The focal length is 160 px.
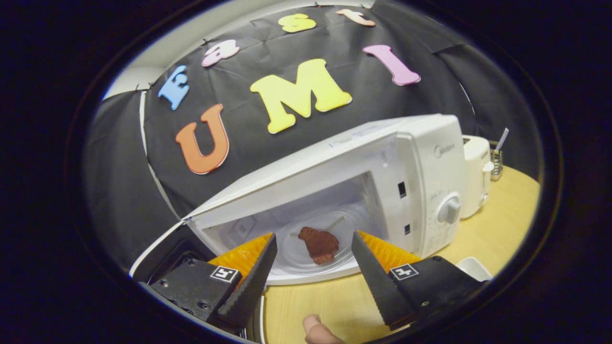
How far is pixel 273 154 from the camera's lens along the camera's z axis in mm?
561

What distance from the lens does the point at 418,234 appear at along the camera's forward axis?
0.559 feet

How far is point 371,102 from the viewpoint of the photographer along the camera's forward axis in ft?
1.651

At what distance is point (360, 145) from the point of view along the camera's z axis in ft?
0.495

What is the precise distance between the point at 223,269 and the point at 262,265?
0.115 feet

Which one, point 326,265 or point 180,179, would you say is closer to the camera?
point 326,265

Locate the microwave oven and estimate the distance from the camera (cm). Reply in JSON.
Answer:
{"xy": [382, 181], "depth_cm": 16.4}

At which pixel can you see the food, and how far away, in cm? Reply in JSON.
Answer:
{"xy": [319, 244], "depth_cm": 29.7}

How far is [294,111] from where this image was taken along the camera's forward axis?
1.741 feet

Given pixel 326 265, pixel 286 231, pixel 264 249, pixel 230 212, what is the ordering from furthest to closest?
pixel 286 231
pixel 326 265
pixel 230 212
pixel 264 249

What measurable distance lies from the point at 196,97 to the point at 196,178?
41.3cm

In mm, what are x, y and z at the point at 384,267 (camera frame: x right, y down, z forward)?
(52, 71, 76)

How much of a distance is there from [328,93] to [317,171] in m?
0.501

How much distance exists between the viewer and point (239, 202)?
0.556ft

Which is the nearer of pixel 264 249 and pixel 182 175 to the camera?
pixel 264 249

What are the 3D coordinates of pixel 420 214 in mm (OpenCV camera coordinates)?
(148, 57, 153)

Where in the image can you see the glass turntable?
(306, 258)

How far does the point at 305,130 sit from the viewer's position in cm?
54.6

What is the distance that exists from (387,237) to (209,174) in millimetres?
640

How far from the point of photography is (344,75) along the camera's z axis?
47.9 cm
